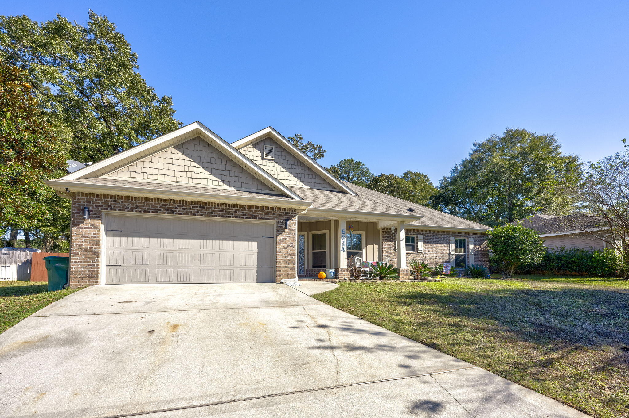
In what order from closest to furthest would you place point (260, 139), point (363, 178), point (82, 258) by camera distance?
point (82, 258) → point (260, 139) → point (363, 178)

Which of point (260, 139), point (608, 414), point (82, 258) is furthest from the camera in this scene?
point (260, 139)

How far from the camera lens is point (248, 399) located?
128 inches

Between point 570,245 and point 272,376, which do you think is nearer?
point 272,376

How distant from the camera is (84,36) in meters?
23.6

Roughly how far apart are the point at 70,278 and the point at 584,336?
11.6 meters

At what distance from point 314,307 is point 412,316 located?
7.00ft

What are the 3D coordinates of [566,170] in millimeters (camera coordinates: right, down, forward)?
(25615, -3871, 32438)

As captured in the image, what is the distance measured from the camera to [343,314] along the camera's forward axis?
6.78 metres

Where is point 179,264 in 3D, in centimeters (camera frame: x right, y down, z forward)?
(-407, 169, 964)

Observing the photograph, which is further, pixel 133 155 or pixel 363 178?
pixel 363 178

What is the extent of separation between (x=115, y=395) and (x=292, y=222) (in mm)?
7869

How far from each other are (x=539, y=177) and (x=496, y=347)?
37.2 meters

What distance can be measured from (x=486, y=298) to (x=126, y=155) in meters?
10.9

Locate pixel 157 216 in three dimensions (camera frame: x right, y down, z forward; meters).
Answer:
(-4.68, 0.22, 9.48)

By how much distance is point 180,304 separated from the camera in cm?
701

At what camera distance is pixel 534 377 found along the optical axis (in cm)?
388

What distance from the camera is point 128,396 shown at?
3.26 metres

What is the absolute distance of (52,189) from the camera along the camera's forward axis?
12828mm

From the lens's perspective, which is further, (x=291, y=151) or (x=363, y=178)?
(x=363, y=178)

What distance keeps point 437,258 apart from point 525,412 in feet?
48.3

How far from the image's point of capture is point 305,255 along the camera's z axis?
1489 cm

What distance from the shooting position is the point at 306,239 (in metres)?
15.1
